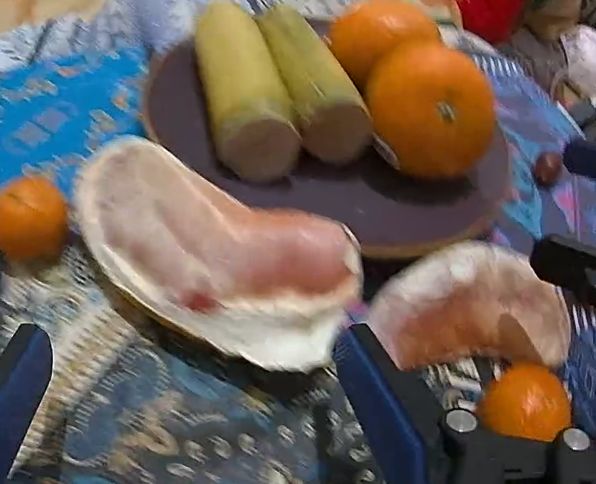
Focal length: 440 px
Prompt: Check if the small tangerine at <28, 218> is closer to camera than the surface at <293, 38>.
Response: Yes

